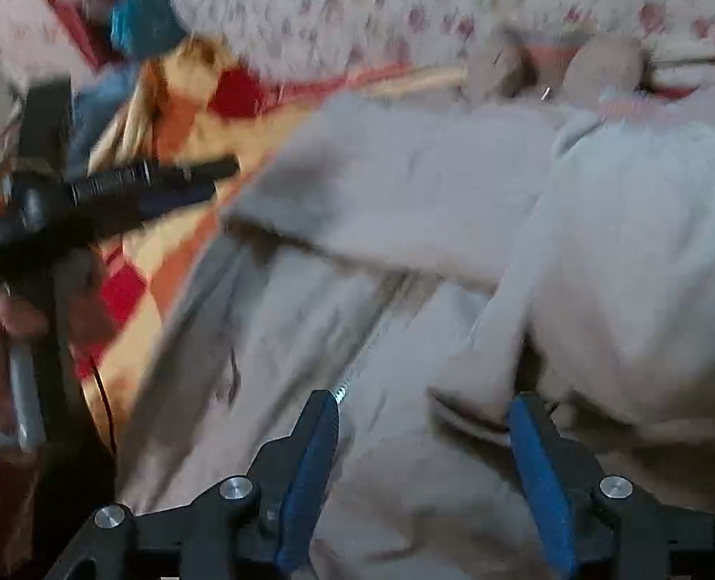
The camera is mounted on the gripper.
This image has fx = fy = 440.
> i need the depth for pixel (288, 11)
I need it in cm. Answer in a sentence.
Pixel (288, 11) lies at roughly 58.5 centimeters from the camera.
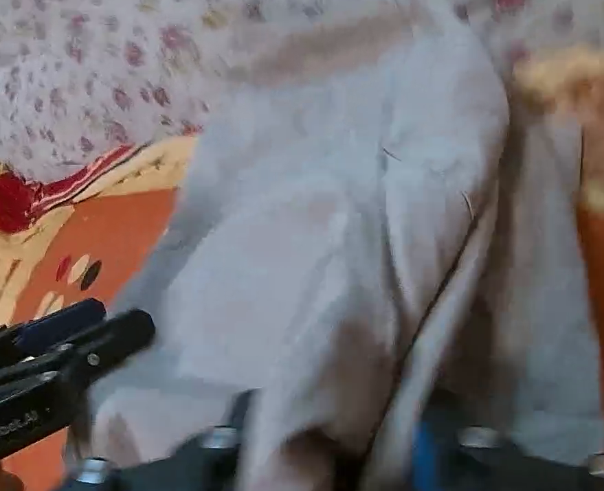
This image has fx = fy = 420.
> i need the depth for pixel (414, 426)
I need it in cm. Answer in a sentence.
Pixel (414, 426) lies at roughly 8.9 centimeters from the camera.
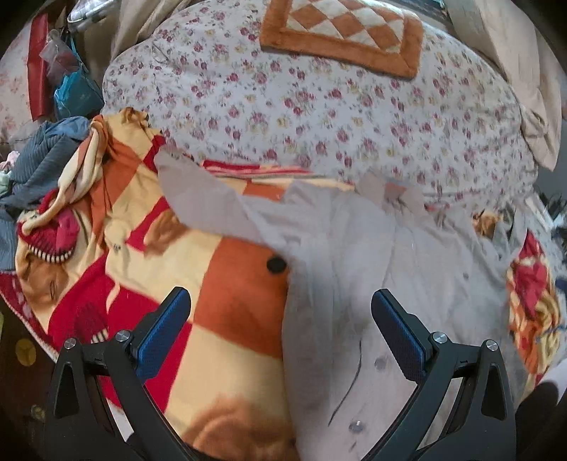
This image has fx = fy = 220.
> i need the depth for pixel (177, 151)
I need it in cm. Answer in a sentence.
Pixel (177, 151) lies at roughly 44.6 centimeters from the camera.
